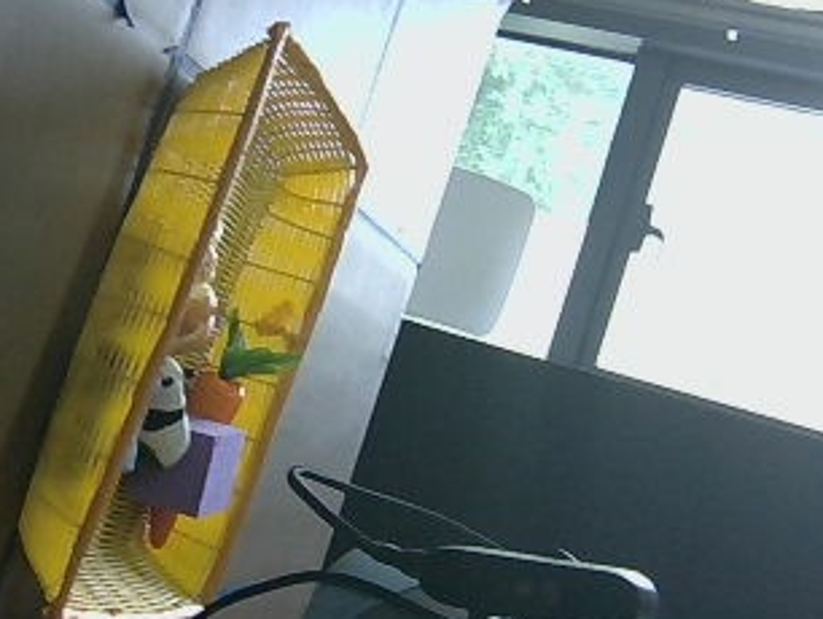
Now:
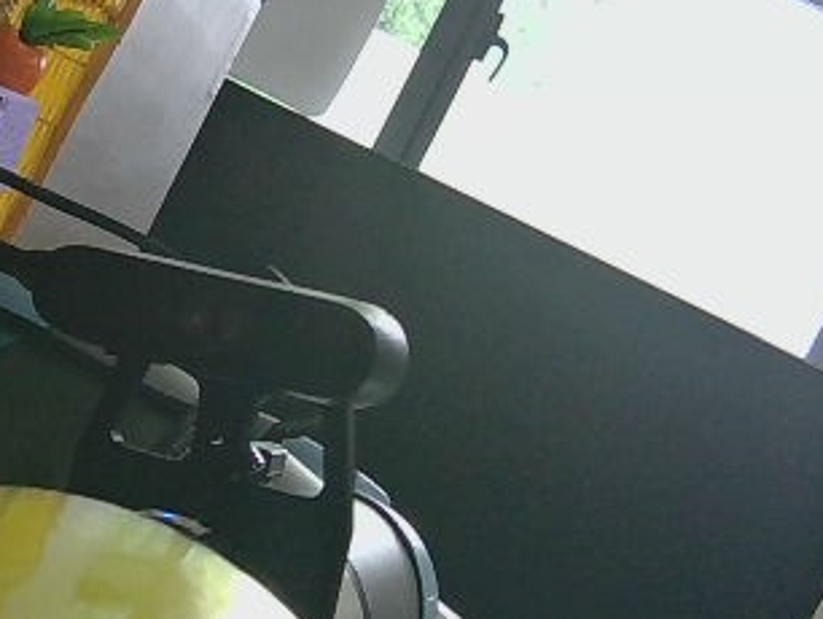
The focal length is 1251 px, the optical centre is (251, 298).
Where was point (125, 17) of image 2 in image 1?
[303, 337]
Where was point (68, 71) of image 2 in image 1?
[262, 392]
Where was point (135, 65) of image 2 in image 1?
[317, 358]
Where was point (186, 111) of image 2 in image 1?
[366, 378]
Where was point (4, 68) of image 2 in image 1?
[210, 404]
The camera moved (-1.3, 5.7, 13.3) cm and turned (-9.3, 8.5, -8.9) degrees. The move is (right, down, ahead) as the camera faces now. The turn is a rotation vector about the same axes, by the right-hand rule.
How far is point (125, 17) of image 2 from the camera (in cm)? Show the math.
In image 1: (303, 337)
Lens distortion: small
Without the rotation = (303, 337) rotated by (9.3, -8.5, 8.9) degrees = (126, 126)
Parallax in y = 126 − 17 = 109 px
Pixels from centre = 126 − 298 = -172 px
Depth = (focal length × move down − pixels from centre × move ahead) ÷ parallax = (1251 × 5.7 − (-172) × 13.3) ÷ 109 = (7130.7 − (-2287.6)) ÷ 109 = 9418.3 ÷ 109 = 86.4 cm
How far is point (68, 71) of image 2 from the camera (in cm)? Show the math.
In image 1: (262, 392)
Lens distortion: small
Without the rotation = (262, 392) rotated by (9.3, -8.5, 8.9) degrees = (77, 175)
Parallax in y = 175 − 71 = 104 px
Pixels from centre = 175 − 298 = -123 px
Depth = (focal length × move down − pixels from centre × move ahead) ÷ parallax = (1251 × 5.7 − (-123) × 13.3) ÷ 104 = (7130.7 − (-1635.9)) ÷ 104 = 8766.6 ÷ 104 = 84.3 cm
